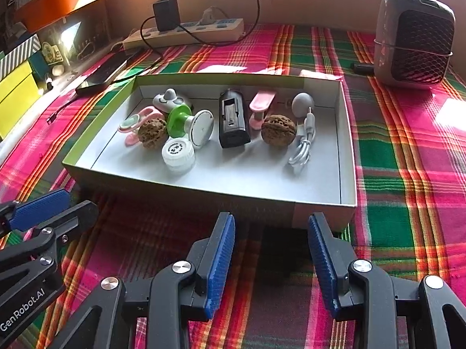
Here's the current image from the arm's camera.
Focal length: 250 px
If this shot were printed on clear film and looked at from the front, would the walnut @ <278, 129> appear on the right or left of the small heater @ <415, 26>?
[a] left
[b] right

a

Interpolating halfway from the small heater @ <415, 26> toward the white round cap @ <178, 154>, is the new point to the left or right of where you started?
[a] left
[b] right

a

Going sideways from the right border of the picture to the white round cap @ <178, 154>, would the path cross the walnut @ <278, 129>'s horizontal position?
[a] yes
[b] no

a

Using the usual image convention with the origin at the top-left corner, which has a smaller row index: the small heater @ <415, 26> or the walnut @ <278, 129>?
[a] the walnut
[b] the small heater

b

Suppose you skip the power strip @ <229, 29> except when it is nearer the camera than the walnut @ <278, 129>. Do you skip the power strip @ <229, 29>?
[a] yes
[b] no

a

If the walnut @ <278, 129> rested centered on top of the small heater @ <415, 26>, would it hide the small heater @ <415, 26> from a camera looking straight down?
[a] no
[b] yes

a

